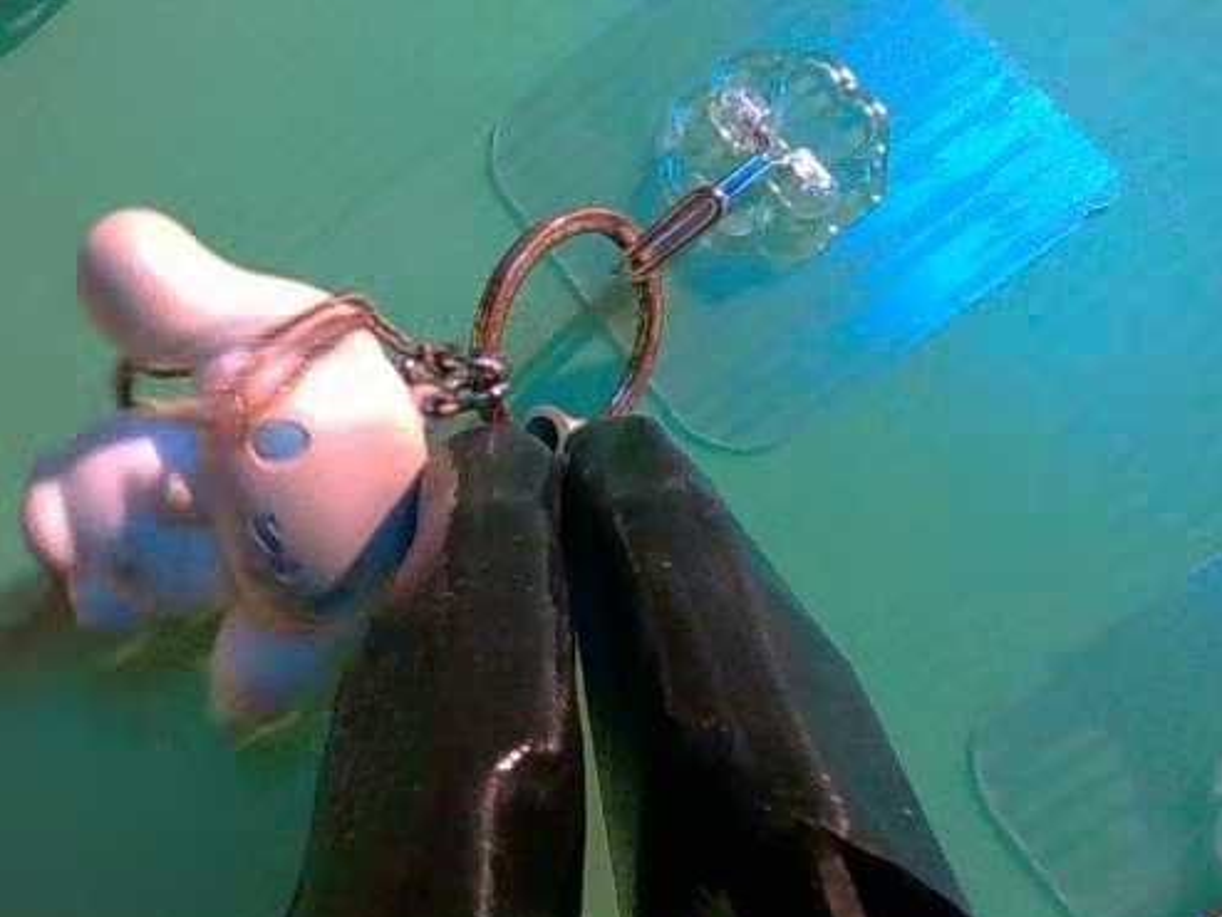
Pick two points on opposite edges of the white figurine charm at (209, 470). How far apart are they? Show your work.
Actual size ≈ 3.8 cm
Endpoints: (135, 624), (300, 282)
Size in pixels = sqrt((300 - 135)^2 + (624 - 282)^2) = 380 px
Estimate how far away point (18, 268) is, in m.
0.14
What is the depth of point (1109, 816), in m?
0.10
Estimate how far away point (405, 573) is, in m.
0.08
